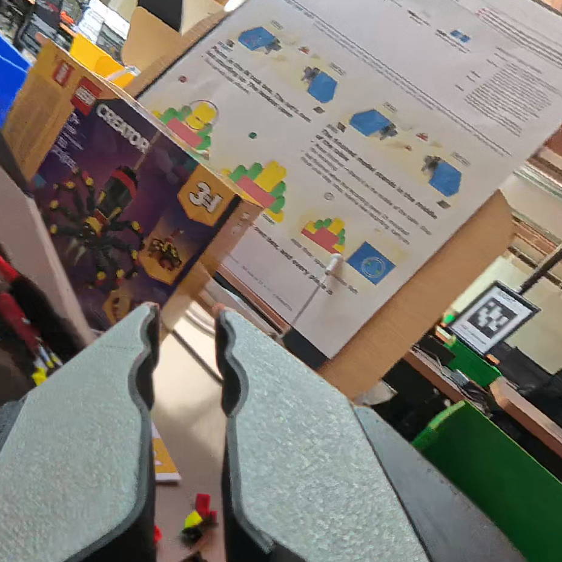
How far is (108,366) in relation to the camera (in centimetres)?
9.9

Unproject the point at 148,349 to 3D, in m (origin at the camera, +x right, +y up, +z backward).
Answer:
(-0.030, -0.016, -0.107)

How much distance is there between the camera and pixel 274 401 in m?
0.095

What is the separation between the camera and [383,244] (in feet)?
1.377

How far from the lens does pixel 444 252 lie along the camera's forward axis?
1.388ft

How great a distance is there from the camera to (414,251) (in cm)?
42.0

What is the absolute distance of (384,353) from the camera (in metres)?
0.388

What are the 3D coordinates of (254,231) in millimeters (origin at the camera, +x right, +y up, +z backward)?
(-24, 37, -415)

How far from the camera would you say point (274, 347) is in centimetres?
11.4

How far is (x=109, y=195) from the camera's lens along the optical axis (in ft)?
1.117

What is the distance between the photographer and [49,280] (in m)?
0.139
